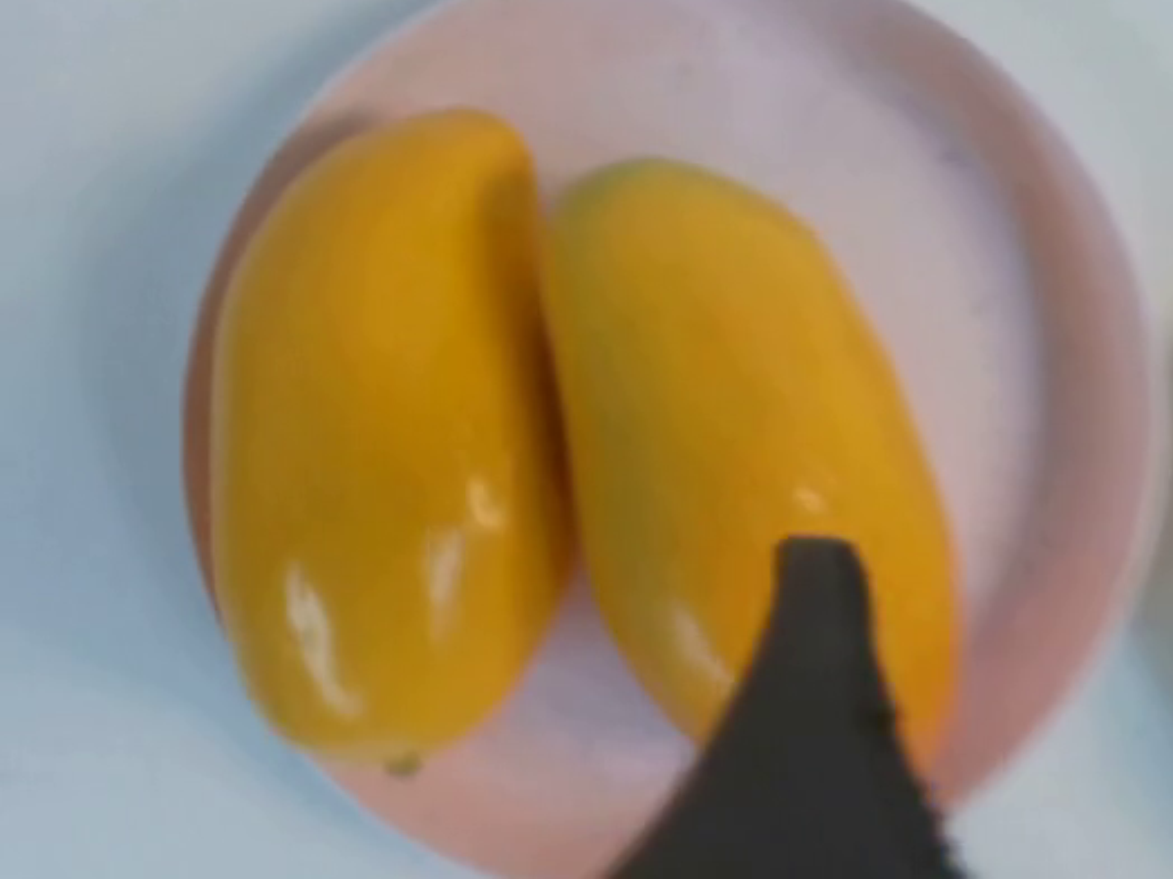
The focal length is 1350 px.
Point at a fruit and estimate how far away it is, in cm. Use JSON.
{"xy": [386, 493], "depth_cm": 22.5}
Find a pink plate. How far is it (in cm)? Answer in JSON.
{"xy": [777, 72], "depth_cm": 27.1}
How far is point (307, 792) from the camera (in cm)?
29.2
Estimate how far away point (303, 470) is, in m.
0.226
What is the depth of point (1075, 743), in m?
0.272
